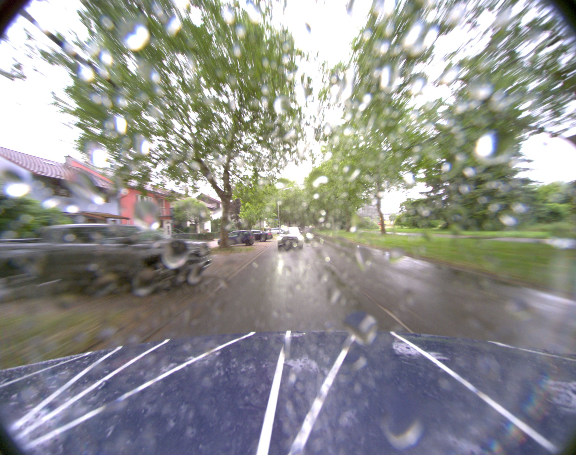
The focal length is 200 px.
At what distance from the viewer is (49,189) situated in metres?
14.9

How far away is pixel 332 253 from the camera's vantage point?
39.2 ft

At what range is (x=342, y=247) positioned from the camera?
49.0 feet

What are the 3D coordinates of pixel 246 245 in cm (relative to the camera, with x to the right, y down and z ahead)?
(-409, 154, 1955)

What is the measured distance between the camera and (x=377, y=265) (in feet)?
26.8

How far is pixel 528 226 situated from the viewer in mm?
21275

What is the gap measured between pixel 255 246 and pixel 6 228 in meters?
13.4

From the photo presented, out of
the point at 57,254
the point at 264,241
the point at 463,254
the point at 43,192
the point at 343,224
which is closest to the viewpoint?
the point at 57,254

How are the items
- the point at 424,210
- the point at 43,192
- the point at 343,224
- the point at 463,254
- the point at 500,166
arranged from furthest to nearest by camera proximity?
1. the point at 343,224
2. the point at 424,210
3. the point at 43,192
4. the point at 500,166
5. the point at 463,254

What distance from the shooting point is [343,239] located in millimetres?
22164

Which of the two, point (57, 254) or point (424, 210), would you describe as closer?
point (57, 254)

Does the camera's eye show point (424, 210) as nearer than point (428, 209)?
No

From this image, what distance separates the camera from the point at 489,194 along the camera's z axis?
23722mm

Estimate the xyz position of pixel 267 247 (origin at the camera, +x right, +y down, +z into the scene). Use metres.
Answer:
(-1.83, 1.50, 16.77)

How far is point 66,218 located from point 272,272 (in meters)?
20.5

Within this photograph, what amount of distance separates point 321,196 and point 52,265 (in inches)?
1161

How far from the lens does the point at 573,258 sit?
20.6 feet

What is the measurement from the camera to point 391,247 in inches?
493

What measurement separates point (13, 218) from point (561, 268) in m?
21.3

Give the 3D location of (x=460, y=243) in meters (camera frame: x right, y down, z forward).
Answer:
(10.02, 0.79, 11.84)

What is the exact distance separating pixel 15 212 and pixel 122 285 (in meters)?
9.95

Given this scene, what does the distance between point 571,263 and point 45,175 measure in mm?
27415
